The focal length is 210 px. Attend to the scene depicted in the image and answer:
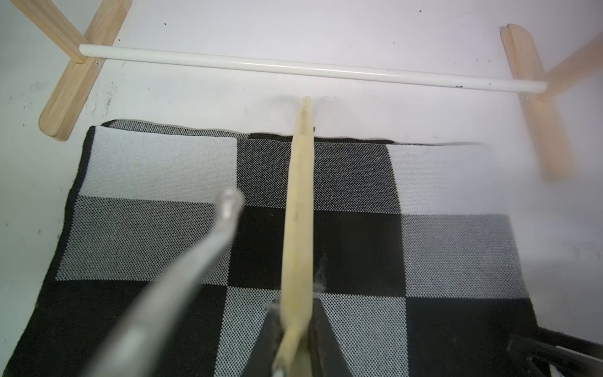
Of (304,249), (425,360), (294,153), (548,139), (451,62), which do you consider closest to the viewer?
(304,249)

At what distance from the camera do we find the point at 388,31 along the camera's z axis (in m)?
0.312

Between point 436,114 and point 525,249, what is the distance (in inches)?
6.56

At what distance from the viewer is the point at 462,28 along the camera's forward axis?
0.316 meters

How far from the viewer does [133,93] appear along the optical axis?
27.3 centimetres

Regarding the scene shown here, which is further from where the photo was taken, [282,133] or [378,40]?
[378,40]

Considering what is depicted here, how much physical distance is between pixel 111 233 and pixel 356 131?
0.284 metres

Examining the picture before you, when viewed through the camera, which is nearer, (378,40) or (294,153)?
(294,153)

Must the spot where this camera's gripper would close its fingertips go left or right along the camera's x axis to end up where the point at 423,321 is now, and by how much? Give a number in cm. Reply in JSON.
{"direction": "right", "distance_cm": 11.4}

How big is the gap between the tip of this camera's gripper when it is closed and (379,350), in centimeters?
14.2

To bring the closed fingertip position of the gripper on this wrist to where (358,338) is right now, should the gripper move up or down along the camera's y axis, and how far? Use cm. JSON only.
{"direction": "down", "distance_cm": 7.6}

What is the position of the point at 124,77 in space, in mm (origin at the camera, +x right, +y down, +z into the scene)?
(-230, -135, 281)

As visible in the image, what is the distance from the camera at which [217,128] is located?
0.259m

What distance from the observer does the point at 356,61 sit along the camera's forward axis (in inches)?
11.57

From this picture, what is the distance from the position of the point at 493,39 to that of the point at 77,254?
0.575 m

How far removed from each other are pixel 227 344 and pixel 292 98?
0.841 ft

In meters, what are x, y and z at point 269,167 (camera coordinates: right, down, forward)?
(-0.031, -0.019, 0.234)

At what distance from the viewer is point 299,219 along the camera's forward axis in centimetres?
9.0

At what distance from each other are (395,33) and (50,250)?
1.607ft

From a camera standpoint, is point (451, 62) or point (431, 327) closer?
point (431, 327)

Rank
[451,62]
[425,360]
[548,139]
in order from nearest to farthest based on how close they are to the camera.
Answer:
[425,360]
[548,139]
[451,62]

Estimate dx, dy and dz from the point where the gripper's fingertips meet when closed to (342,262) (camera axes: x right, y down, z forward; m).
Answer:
(0.043, 0.019, 0.110)

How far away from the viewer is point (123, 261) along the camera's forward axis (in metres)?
0.203

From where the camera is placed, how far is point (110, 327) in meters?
0.187

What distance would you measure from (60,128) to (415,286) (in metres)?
0.417

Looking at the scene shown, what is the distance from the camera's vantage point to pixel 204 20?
0.314 metres

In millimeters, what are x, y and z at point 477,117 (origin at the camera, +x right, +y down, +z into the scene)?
(229, -82, 267)
